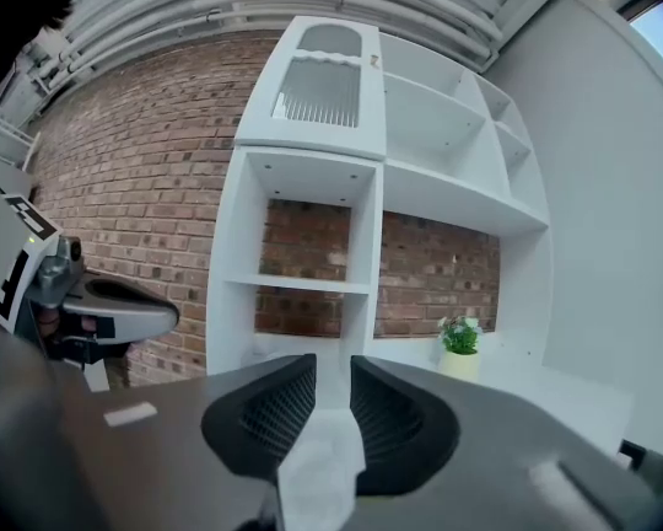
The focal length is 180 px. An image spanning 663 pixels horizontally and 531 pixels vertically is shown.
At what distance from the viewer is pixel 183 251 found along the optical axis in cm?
56.0

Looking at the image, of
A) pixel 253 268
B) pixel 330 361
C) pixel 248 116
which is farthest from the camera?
pixel 330 361

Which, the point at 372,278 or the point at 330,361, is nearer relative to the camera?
the point at 372,278

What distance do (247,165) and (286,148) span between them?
0.084 meters

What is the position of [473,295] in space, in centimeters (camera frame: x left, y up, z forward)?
(-63.7, -13.6, 70.7)

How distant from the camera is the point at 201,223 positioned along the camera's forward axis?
57.3 cm

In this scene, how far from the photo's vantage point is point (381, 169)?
33.2cm

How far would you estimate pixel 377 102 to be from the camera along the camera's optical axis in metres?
0.329

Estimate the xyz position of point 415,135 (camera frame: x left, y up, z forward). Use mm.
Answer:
(-309, 481, 569)

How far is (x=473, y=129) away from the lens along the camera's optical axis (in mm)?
462

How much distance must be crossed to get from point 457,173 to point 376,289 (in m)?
0.599

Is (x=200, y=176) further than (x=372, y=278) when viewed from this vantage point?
Yes

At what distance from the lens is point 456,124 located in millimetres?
468

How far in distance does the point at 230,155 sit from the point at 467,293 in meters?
1.123

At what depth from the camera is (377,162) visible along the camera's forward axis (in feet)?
1.089

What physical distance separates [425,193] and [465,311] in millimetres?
588

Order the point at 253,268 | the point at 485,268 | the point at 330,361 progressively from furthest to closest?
the point at 485,268 → the point at 330,361 → the point at 253,268

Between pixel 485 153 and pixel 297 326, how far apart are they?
84.8cm

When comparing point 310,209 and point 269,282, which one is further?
point 310,209

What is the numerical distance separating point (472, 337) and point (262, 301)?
65.5 centimetres

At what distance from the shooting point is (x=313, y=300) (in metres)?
0.613

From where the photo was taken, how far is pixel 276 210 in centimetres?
61.0

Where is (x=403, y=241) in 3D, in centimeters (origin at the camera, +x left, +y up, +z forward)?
(-27.0, 9.1, 66.8)
